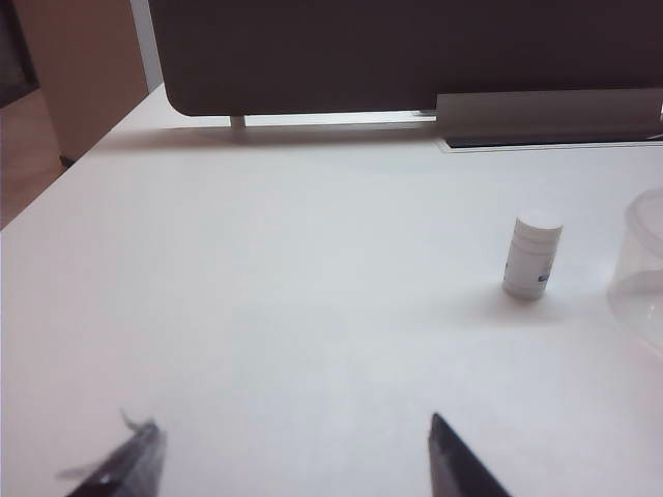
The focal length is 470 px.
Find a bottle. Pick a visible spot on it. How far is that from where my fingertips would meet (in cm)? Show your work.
Where the fingertips would meet: pixel (294, 438), depth ≈ 9.5 cm
Bottle: pixel (537, 230), depth ≈ 34.0 cm
Ahead = object depth - fingertip depth = 34.0 - 9.5 = 24.5 cm
Right of the fingertips ≈ 15.1 cm
Down from the fingertips ≈ -5.2 cm
Straight-line distance = √(ahead² + right² + down²) = √(24.5² + 15.1² + (-5.2)²) = 29.2 cm
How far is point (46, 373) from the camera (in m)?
0.310
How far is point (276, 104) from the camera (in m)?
0.729
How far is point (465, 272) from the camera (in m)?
0.404
